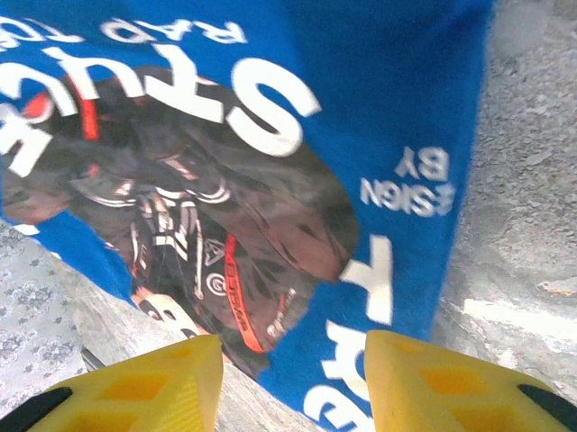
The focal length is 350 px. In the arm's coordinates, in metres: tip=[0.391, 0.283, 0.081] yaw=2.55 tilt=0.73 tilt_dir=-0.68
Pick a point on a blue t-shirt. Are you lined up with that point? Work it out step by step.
Blue t-shirt: at (247, 166)
Where the gripper would land if lowered vertically: (353, 299)
Error right in the picture ≈ -0.041 m
Error up in the picture ≈ 0.039 m
Picture right, in the arm's axes = (cos(yaw), sin(yaw)) = (cos(2.55), sin(2.55)) = (-0.830, 0.558)
Picture up, in the arm's axes = (-sin(yaw), cos(yaw)) = (-0.558, -0.830)
Move = error right · picture right + error up · picture up = -0.041 · (-0.830, 0.558) + 0.039 · (-0.558, -0.830) = (0.012, -0.055) m
Goal = tip + move = (0.391, 0.283) + (0.012, -0.055) = (0.403, 0.228) m
Length of the move = √(0.012² + (-0.055)²) = 0.056 m
Lined up (within 0.02 m)? 0.056 ≥ 0.02, so no
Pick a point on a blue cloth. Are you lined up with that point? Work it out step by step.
Blue cloth: at (391, 69)
Where the gripper would land if lowered vertically: (353, 299)
Error right in the picture ≈ 0.005 m
Error up in the picture ≈ 0.068 m
Picture right, in the arm's axes = (cos(yaw), sin(yaw)) = (cos(2.55), sin(2.55)) = (-0.830, 0.558)
Picture up, in the arm's axes = (-sin(yaw), cos(yaw)) = (-0.558, -0.830)
Move = error right · picture right + error up · picture up = 0.005 · (-0.830, 0.558) + 0.068 · (-0.558, -0.830) = (-0.042, -0.054) m
Goal = tip + move = (0.391, 0.283) + (-0.042, -0.054) = (0.349, 0.229) m
Length of the move = √((-0.042)² + (-0.054)²) = 0.068 m
Lined up (within 0.02 m)? 0.068 ≥ 0.02, so no
